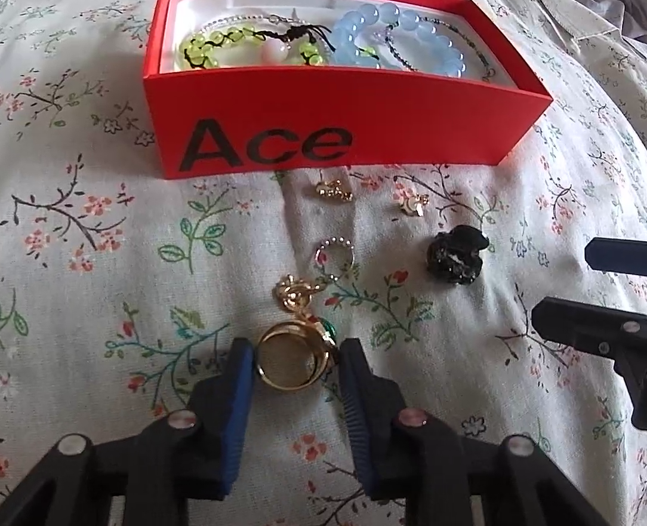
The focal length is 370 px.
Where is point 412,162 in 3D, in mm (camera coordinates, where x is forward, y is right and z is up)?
(172, 44, 49)

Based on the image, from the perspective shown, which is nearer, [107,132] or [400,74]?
[400,74]

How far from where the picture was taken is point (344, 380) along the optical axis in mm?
110

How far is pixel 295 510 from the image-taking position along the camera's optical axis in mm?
100

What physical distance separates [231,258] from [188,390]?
0.051 meters

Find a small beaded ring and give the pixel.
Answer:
(334, 253)

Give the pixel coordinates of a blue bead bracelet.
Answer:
(400, 38)

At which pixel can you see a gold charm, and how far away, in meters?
(293, 295), 0.136 meters

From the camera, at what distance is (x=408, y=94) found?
5.01 inches

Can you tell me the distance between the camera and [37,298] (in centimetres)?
10.4

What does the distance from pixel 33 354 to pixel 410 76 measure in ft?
0.553

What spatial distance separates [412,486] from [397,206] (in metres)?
0.118

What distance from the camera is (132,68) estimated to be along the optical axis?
15.7 centimetres

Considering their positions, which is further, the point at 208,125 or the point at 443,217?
the point at 443,217

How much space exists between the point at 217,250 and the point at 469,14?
20.0 centimetres

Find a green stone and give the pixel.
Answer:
(329,329)

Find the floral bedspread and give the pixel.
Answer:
[12,241]

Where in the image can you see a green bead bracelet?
(250, 47)

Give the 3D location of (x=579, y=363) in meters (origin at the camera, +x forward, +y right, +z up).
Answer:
(0.142, 0.126, -0.049)

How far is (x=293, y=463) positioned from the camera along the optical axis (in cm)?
10.9

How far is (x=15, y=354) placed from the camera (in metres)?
0.095

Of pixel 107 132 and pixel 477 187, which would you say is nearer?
pixel 107 132

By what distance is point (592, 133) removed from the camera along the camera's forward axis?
0.850 ft
